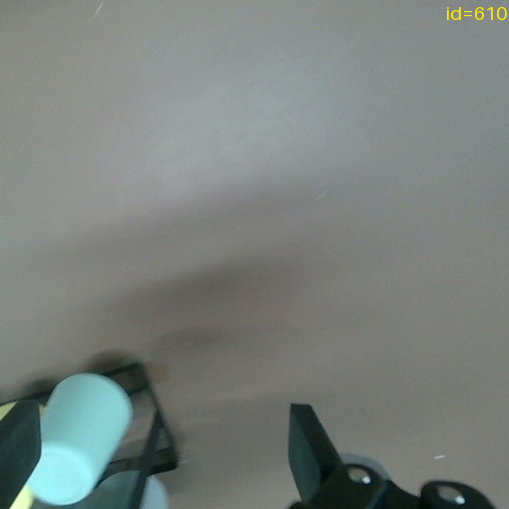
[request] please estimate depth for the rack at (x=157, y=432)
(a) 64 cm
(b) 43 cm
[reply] (b) 43 cm
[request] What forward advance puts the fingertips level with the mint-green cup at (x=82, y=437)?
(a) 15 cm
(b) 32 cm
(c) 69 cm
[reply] (a) 15 cm
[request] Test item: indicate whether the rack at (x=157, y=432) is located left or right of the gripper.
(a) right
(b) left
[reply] (b) left
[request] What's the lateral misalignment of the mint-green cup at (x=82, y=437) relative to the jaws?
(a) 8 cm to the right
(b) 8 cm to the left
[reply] (b) 8 cm to the left
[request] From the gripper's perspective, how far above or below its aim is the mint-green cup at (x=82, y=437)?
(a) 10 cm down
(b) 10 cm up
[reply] (a) 10 cm down
